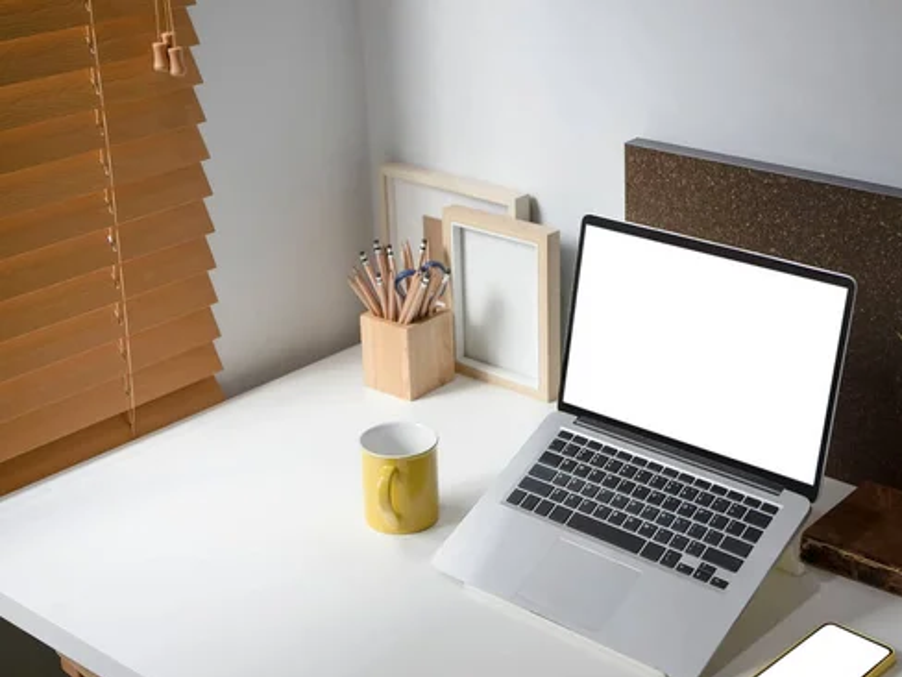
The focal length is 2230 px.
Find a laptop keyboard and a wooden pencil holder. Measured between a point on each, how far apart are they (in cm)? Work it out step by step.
Laptop keyboard: pixel (644, 507), depth ≈ 211.9 cm
Wooden pencil holder: pixel (409, 354), depth ≈ 244.3 cm
Gap across the image ≈ 28.6 cm
Depth gap = 244.3 - 211.9 = 32.4 cm
Straight-line distance = sqrt(gap across the image^2 + depth gap^2) = sqrt(28.6^2 + 32.4^2) = 43.2 cm
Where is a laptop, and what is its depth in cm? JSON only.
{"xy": [664, 446], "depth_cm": 218.2}
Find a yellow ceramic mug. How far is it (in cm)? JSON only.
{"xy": [400, 478], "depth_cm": 215.1}
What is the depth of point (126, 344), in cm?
233.8
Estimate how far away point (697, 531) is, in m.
2.08
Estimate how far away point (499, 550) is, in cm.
211.4
